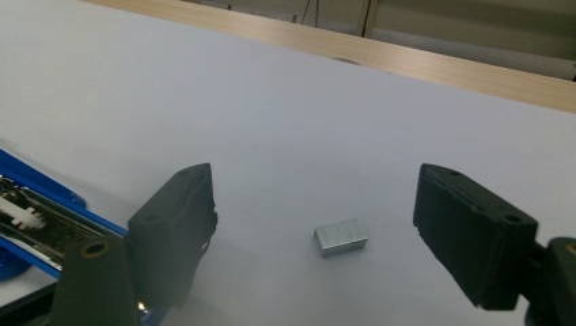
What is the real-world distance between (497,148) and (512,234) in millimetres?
172

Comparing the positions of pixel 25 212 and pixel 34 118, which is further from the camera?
pixel 34 118

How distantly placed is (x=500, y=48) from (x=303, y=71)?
1.34 m

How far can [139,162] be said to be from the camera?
186mm

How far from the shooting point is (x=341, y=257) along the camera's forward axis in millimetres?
149

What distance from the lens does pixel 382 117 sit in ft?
0.73

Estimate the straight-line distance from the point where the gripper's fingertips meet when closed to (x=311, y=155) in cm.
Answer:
8.3

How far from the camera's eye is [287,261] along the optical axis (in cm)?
14.6

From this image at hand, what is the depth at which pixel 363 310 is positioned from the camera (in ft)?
0.43

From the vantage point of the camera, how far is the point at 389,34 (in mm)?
1291

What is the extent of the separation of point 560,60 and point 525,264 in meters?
1.56

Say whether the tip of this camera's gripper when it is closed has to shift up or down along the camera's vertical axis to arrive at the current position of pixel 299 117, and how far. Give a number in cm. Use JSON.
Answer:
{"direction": "up", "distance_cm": 4.0}

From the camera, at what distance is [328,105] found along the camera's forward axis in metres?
0.23

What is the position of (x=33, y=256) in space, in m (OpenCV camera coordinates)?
(-0.097, 0.036, 0.112)

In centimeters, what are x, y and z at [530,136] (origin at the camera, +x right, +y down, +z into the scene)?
(17.8, -1.9, 21.4)

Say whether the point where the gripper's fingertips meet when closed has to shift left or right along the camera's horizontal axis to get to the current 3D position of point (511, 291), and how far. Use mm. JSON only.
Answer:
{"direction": "right", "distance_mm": 44}

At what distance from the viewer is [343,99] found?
236 millimetres

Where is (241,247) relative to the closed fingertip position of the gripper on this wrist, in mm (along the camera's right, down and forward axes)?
(-32, 37, 38)

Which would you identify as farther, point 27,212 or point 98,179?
point 98,179

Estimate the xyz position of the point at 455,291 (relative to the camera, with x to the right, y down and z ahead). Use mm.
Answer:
(80, 61, 139)

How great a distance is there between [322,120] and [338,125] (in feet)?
0.04

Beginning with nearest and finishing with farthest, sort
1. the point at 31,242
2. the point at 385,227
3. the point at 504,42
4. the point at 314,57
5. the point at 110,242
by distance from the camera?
the point at 110,242, the point at 31,242, the point at 385,227, the point at 314,57, the point at 504,42

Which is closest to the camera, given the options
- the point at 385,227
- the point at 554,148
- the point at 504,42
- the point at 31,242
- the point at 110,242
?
the point at 110,242

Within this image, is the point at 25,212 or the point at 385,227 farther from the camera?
the point at 385,227

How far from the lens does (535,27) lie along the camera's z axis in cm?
111.6

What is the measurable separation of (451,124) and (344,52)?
0.508 feet

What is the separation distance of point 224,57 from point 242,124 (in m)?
0.10
